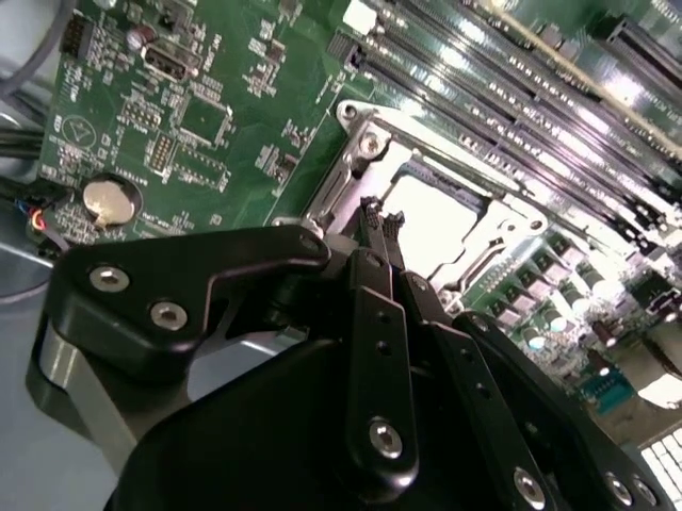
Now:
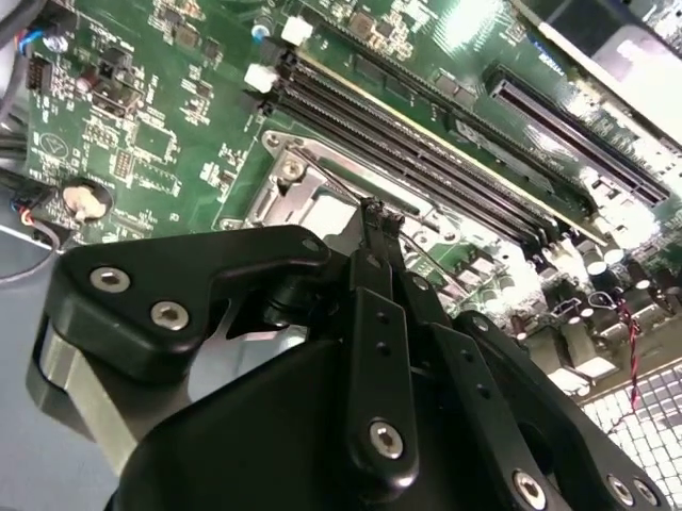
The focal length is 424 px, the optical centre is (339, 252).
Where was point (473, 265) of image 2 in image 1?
[562, 258]
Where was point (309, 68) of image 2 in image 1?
[406, 17]
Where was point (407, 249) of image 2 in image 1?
[492, 241]
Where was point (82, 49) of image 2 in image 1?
[134, 3]
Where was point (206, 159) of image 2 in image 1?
[265, 140]
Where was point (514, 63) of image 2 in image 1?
[624, 8]
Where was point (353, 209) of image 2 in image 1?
[436, 192]
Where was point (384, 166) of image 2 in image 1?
[475, 137]
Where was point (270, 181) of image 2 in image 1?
[343, 162]
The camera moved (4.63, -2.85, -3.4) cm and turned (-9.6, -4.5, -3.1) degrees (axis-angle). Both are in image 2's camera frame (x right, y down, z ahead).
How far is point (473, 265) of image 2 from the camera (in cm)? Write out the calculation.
Match in image 1: (562, 258)
Lens distortion: small
Corrected for the turn = (562, 258) rotated by (9.6, 4.5, 3.1) degrees = (610, 199)
Disparity in x = 610 − 473 = 137 px
Pixels from centre = 610 − 339 = 271 px
Depth = (focal length × move right − pixels from centre × move ahead) / disparity = (424 × 4.63 − 271 × (-3.4)) / 137 = (1963.12 − (-921.4)) / 137 = 2884.52 / 137 = 21.1 cm
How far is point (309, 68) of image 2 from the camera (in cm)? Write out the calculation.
Match in image 1: (406, 17)
Lens distortion: small
Corrected for the turn = (406, 17) rotated by (9.6, 4.5, 3.1) degrees = (467, -86)
Disparity in x = 467 − 309 = 158 px
Pixels from centre = 467 − 339 = 128 px
Depth = (focal length × move right − pixels from centre × move ahead) / disparity = (424 × 4.63 − 128 × (-3.4)) / 158 = (1963.12 − (-435.2)) / 158 = 2398.32 / 158 = 15.2 cm
